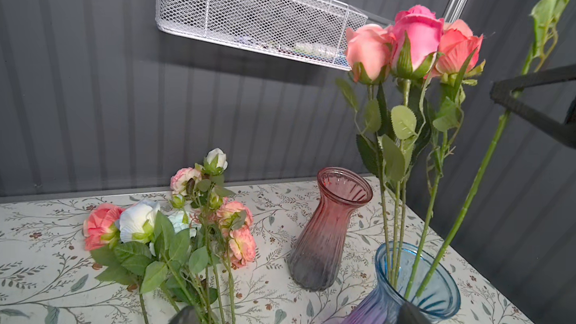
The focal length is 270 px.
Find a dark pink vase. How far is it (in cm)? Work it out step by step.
Pixel: (328, 232)
Edge pixels: (299, 285), (351, 171)
Span in pixels = √((351 - 299)² + (285 - 171)²) = 125 px
True span ≈ 22.7 cm
Distance = focal length · true span / span in pixels = 270 · 22.7 / 125 = 49.0 cm
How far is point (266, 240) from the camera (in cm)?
60.4
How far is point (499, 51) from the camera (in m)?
0.705
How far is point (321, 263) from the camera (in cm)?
49.1
